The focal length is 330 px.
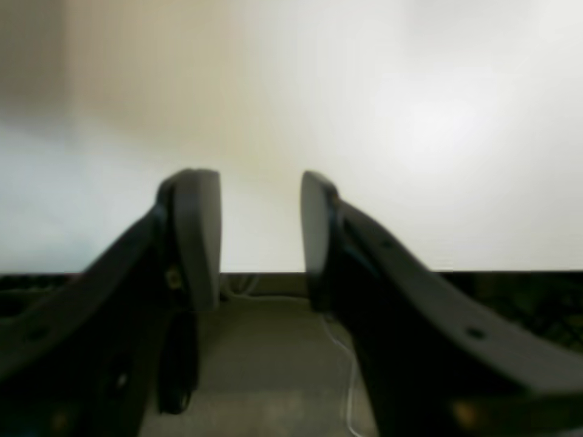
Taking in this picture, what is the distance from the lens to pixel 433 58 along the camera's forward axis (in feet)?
0.686

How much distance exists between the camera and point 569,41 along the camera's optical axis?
0.225m

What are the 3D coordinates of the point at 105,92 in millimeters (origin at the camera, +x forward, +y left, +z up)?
(174, 102, 69)

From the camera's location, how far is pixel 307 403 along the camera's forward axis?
3.359 feet

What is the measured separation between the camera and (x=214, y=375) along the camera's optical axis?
96.8 centimetres

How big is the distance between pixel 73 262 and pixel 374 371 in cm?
17.3

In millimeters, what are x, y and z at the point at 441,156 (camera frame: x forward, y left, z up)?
(214, -91, 38)

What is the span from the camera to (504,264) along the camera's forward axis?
0.749ft

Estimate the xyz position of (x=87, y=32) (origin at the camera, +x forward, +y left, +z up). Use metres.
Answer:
(0.170, 0.111, 0.101)

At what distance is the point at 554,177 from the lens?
0.754 feet

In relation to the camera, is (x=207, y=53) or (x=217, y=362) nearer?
(x=207, y=53)

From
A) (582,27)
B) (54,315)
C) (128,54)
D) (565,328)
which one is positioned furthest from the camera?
(565,328)

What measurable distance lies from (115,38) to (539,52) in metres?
0.255

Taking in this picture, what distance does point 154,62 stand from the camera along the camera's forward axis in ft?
0.584

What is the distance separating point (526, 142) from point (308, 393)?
0.995 metres

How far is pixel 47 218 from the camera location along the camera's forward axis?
17.2cm

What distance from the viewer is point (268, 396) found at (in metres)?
1.001

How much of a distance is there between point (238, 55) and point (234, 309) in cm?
87.8

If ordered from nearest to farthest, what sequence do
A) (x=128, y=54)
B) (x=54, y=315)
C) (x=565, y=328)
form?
1. (x=54, y=315)
2. (x=128, y=54)
3. (x=565, y=328)

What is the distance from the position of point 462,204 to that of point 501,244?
0.038 m

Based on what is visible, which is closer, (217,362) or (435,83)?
(435,83)

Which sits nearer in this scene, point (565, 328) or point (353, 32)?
point (353, 32)

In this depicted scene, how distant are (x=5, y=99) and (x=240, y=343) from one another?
3.043 ft
